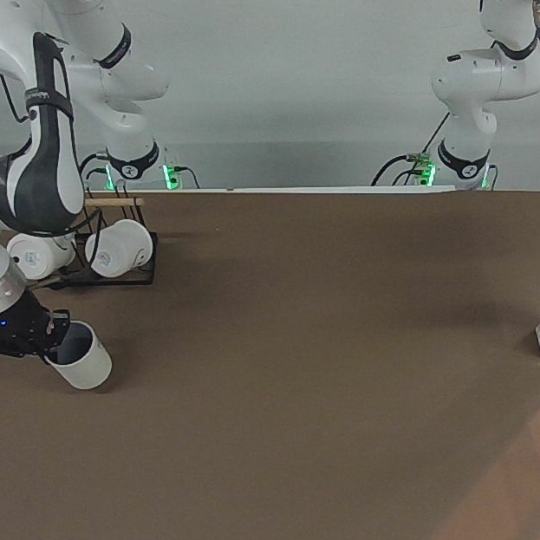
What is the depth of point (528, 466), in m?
0.88
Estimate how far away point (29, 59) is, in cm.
66.6
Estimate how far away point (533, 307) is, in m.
1.06
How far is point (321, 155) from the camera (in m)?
1.95
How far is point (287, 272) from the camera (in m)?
1.11
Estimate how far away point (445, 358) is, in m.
1.00
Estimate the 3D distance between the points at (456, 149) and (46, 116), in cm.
93.4
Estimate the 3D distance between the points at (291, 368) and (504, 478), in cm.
40.0
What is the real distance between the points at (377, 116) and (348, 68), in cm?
21.8
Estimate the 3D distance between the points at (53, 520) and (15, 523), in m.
0.06
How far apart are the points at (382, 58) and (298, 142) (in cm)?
41.2
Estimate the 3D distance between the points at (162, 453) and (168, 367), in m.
0.16
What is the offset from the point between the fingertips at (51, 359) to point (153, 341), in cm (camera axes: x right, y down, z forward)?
12.6, -1.6, 14.2
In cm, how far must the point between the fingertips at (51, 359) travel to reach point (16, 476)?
19.6
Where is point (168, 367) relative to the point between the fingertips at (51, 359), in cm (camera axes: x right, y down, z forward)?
16.1, 2.8, 11.3
